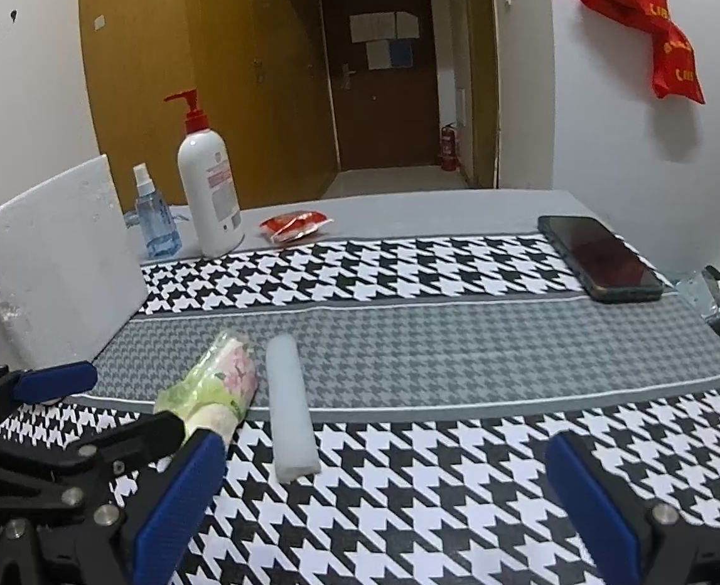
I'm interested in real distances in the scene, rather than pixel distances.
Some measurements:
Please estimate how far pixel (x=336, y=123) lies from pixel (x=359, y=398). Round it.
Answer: Pixel (x=336, y=123) and pixel (x=359, y=398) are 388 centimeters apart.
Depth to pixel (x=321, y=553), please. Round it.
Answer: The distance between the lens and pixel (x=321, y=553) is 14 centimeters.
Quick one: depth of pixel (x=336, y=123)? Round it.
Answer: Measured from the camera, pixel (x=336, y=123) is 366 centimeters away.
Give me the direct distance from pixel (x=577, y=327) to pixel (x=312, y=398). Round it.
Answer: The distance from pixel (x=577, y=327) to pixel (x=312, y=398) is 19 centimeters.
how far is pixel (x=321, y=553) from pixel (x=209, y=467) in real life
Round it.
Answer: Measured in 3D, the distance from pixel (x=209, y=467) to pixel (x=321, y=553) is 8 centimeters.
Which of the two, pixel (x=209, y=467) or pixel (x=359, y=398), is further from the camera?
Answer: In this photo, of pixel (x=209, y=467) and pixel (x=359, y=398), the more distant one is pixel (x=359, y=398).
